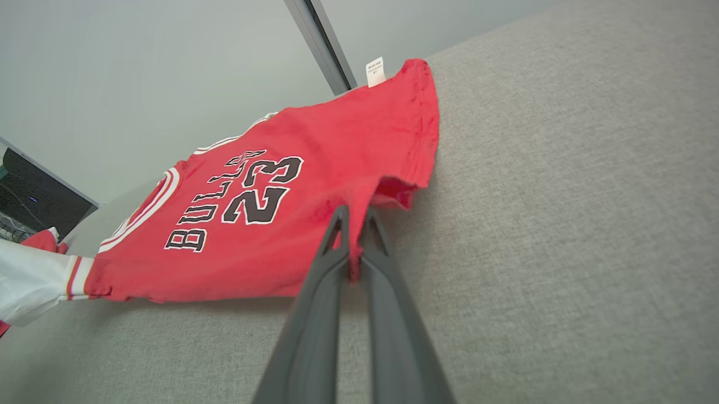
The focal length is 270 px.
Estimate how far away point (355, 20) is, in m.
0.566
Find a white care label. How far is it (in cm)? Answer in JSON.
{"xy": [373, 79], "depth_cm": 33.2}
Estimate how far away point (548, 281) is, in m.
0.130
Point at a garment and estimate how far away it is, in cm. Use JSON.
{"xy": [218, 239], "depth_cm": 24.5}
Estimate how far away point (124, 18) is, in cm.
55.5
